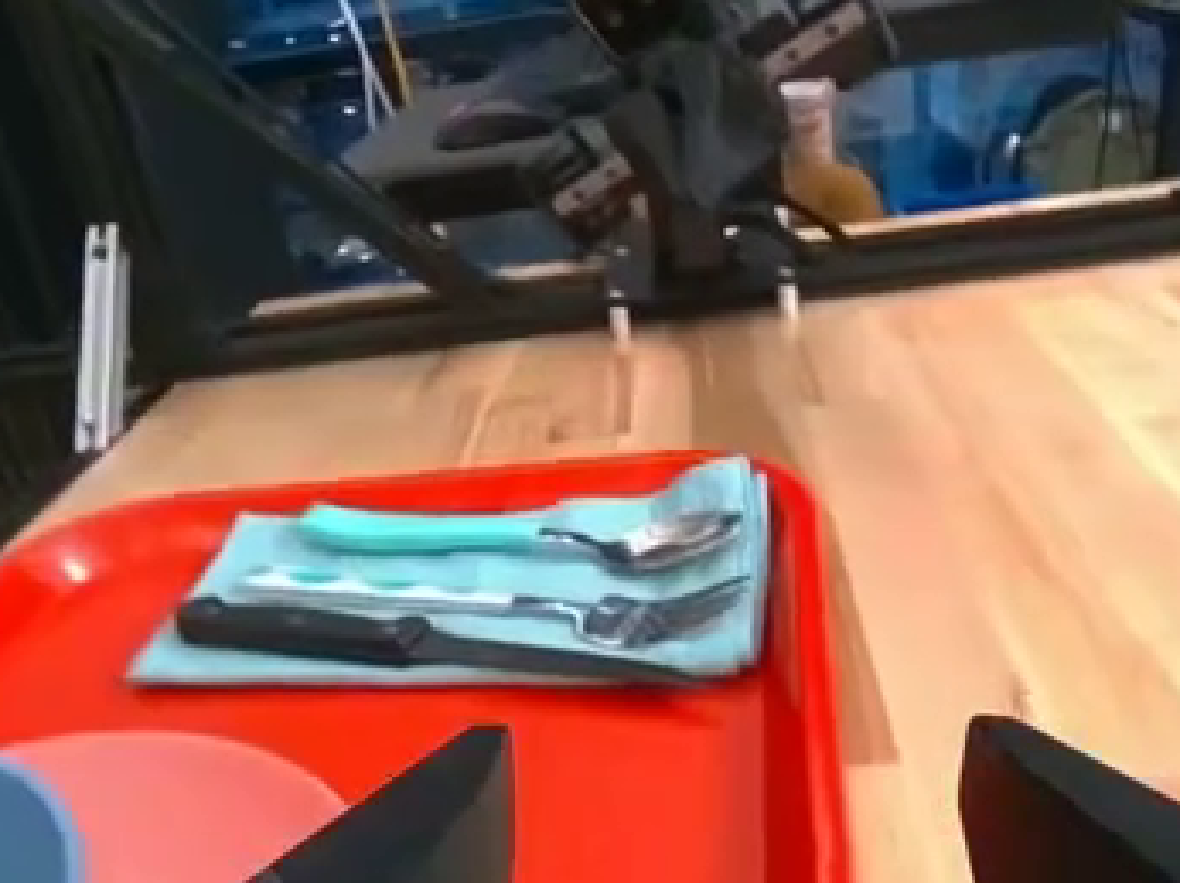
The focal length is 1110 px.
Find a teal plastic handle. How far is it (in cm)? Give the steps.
Location: (342, 526)
Edges: (301, 526), (536, 541)
Span in pixels = √((536 - 301)² + (541 - 526)²) = 235 px
Real span ≈ 10.3 cm
Depth = focal length × real span / span in pixels = 1110 × 10.3 / 235 = 48.7 cm
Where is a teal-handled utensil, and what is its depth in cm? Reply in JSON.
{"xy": [673, 540], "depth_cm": 42.7}
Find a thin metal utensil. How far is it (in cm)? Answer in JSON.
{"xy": [622, 622], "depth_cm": 39.5}
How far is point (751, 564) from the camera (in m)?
0.403
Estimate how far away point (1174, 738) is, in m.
0.321
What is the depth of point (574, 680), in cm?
38.3
